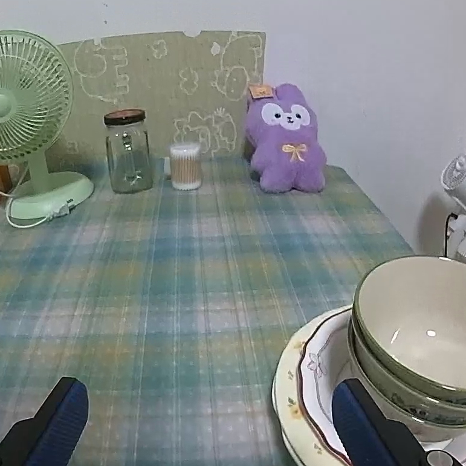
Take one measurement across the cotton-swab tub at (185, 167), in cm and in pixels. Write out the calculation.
Physical span ≈ 8.4 cm
Edge pixels: (184, 142), (186, 190)
Span in pixels = sqrt((186 - 184)^2 + (190 - 142)^2) = 48 px
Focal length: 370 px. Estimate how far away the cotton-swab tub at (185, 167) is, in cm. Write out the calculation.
Depth = focal length * physical span / span in pixels = 370 * 8.4 / 48 = 64.8 cm
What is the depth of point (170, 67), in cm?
61.8
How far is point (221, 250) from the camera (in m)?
0.48
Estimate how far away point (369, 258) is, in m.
0.46
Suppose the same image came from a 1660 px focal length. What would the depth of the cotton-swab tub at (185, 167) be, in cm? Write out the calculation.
Depth = focal length * physical span / span in pixels = 1660 * 8.4 / 48 = 290.5 cm
